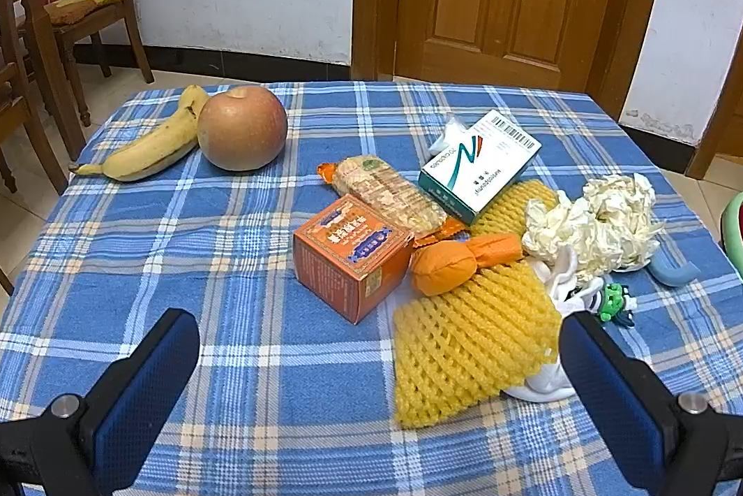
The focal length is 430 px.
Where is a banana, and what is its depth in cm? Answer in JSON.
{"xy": [153, 144], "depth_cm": 30.6}
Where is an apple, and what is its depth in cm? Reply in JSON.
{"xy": [241, 126], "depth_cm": 29.5}
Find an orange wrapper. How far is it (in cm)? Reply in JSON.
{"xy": [460, 261], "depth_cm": 21.4}
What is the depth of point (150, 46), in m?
1.706
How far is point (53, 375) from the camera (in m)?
0.176
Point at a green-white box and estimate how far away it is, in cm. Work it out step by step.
Pixel: (479, 161)
Edges: (456, 143), (503, 187)
Size in pixels = √((503 − 456)² + (187 − 143)²) = 64 px
Physical size ≈ 4.5 cm
Depth = focal length × physical size / size in pixels = 430 × 4.5 / 64 = 30.2 cm
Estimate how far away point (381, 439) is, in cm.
17.9
